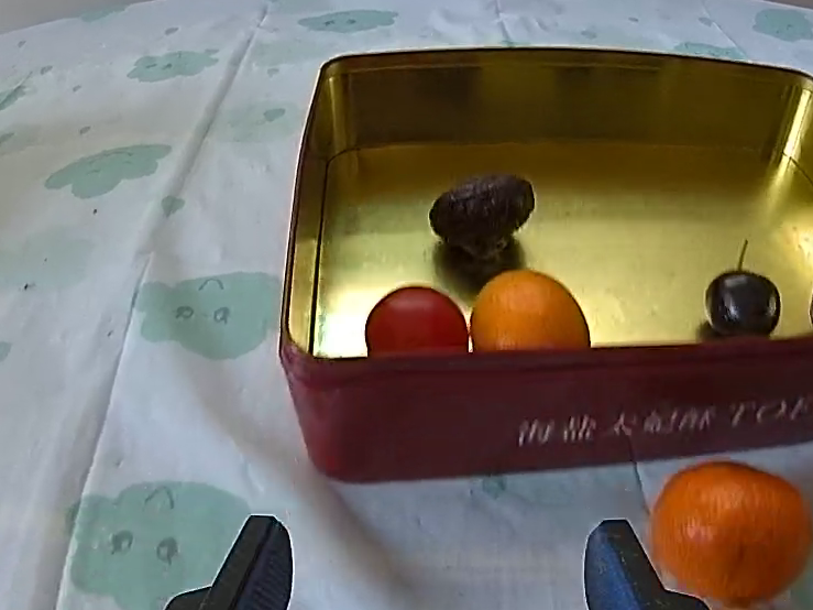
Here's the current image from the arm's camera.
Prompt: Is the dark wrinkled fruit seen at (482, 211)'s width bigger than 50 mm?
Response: no

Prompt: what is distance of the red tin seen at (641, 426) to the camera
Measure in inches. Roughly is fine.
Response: ~7 in

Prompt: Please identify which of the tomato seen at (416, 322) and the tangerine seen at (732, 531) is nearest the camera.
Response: the tangerine

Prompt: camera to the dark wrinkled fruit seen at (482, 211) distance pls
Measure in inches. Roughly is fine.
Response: ~9 in

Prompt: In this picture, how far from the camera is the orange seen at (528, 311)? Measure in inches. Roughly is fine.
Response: ~8 in

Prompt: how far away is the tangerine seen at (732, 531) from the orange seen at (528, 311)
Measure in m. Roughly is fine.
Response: ~0.08 m

